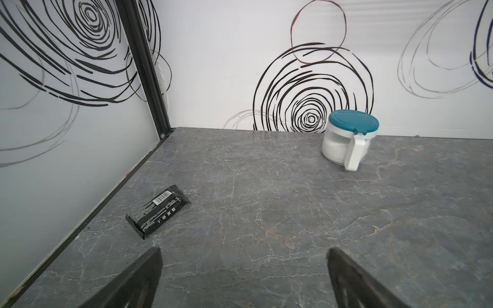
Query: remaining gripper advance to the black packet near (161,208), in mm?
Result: 137 mm.
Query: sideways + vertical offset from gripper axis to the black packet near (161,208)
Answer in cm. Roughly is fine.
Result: Left: 12 cm, then down: 9 cm.
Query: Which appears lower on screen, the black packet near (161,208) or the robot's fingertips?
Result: The robot's fingertips.
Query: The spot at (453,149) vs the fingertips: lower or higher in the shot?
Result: Higher.
